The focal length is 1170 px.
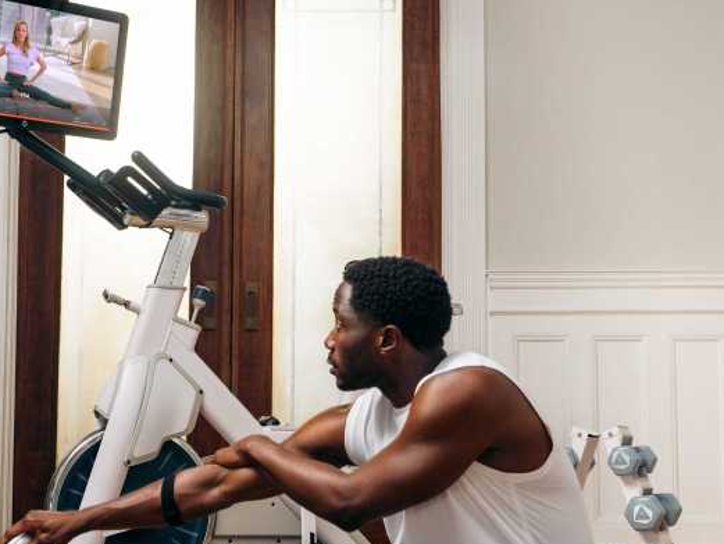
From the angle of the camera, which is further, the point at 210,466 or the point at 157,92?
the point at 157,92

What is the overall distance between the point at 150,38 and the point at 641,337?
2317mm

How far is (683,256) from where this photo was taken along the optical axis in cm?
466

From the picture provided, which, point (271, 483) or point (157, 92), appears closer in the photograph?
point (271, 483)

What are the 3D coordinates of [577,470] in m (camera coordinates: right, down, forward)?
(0.65, 0.60, 3.53)

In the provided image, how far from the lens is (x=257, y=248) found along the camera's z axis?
4695mm

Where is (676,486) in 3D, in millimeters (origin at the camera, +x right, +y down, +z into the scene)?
(1219, 831, 4528)

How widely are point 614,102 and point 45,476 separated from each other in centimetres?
270

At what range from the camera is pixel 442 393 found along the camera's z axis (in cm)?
204

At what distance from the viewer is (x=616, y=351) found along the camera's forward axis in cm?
458

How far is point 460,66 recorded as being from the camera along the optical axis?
4.72 metres

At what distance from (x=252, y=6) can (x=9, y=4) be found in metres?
1.71

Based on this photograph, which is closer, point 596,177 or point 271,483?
point 271,483

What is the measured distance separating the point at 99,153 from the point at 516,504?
10.3 ft

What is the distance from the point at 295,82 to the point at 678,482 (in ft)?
7.25

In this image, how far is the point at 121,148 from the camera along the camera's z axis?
481cm

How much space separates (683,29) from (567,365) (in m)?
1.44

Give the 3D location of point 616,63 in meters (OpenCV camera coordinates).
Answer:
(1.02, -0.84, 4.77)

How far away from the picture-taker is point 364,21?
4.88m

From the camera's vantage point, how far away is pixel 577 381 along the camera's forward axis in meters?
4.56

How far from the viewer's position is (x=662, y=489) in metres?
4.50
